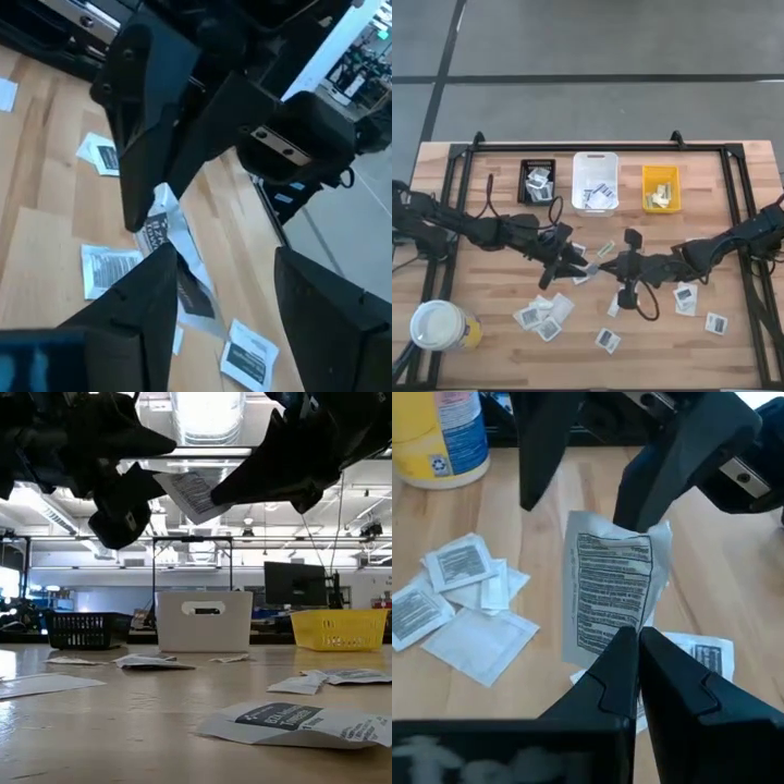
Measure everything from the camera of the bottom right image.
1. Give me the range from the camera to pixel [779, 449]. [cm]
15.7 cm
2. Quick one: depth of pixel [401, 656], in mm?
263 mm
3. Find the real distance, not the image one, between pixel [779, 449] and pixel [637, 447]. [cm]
37.4 cm
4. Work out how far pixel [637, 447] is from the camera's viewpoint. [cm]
50.3 cm
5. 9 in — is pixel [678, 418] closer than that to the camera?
Yep
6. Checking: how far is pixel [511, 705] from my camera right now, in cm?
23.9 cm
